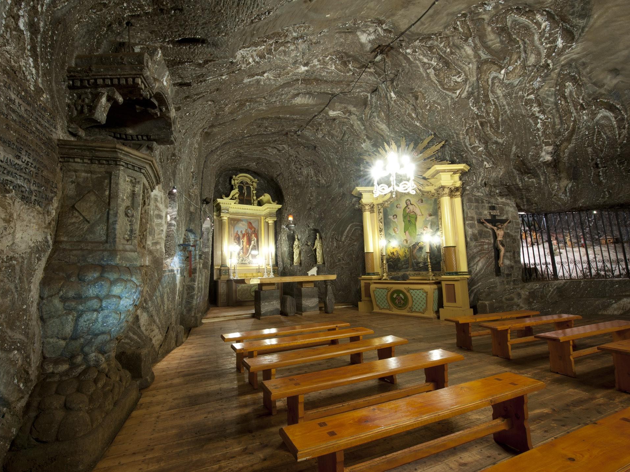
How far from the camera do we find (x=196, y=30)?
3.52 meters

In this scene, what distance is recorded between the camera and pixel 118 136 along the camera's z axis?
104 inches

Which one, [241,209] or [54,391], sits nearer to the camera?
[54,391]

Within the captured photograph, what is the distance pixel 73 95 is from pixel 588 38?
7.10m

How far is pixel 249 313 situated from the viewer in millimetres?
8027

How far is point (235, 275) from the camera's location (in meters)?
10.8

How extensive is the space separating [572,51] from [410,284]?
5232 mm

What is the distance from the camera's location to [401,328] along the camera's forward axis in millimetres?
5464

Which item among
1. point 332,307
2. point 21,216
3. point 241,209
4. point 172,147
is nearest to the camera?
point 21,216

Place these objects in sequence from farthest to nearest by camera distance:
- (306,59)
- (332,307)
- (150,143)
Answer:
(332,307) > (306,59) > (150,143)

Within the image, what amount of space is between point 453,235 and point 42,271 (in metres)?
7.12

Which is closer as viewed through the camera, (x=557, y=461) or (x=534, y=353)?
(x=557, y=461)

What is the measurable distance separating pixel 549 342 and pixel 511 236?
5037 millimetres

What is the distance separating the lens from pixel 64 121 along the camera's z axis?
2.16 metres

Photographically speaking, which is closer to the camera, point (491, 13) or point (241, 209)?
point (491, 13)

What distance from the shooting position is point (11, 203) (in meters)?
1.63

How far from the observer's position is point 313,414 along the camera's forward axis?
6.51ft

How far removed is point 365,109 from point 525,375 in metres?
6.75

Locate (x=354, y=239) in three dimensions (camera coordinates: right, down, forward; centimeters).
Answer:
(131, 12, 970)

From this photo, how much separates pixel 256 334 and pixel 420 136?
21.0 feet

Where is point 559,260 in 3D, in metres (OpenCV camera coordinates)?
(7.79, 0.78, 9.49)

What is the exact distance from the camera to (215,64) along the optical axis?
4275 millimetres

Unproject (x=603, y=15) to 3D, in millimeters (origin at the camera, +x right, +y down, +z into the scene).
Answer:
(4314, -3306, 4457)
